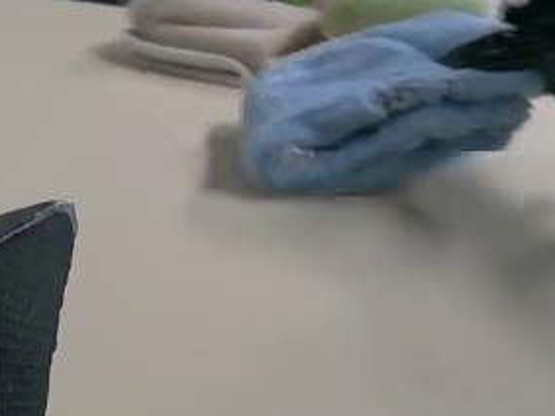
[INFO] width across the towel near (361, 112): 12.6 centimetres
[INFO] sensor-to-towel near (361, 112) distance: 36.5 centimetres
